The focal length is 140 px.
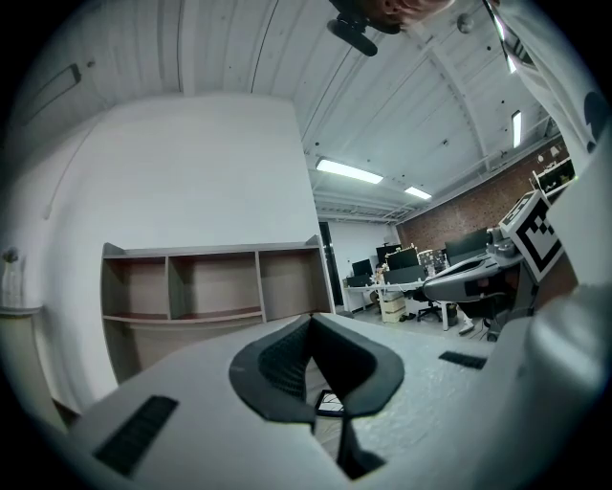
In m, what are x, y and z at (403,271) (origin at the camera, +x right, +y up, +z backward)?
(1.619, -0.479, -2.180)

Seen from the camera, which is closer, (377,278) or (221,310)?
(221,310)

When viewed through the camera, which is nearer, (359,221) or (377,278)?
(377,278)

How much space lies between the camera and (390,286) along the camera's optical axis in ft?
7.941

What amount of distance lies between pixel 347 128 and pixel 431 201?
4.141 m

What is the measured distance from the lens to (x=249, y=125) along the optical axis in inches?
32.19

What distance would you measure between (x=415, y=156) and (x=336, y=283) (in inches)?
138.25

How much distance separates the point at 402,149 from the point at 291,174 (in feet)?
8.090

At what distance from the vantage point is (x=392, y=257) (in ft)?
8.032

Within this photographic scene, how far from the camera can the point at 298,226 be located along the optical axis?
2.413ft

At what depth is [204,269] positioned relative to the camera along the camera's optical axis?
0.515 metres

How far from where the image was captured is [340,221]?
4.477 metres

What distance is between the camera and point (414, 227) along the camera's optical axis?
449.6 cm

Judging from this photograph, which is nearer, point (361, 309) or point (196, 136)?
point (196, 136)

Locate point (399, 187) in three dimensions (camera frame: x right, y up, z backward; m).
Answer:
(2.139, 1.314, -2.937)

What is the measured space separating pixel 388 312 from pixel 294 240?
2834 mm

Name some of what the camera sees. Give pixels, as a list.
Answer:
- point [311, 322]

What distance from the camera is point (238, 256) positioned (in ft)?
1.730
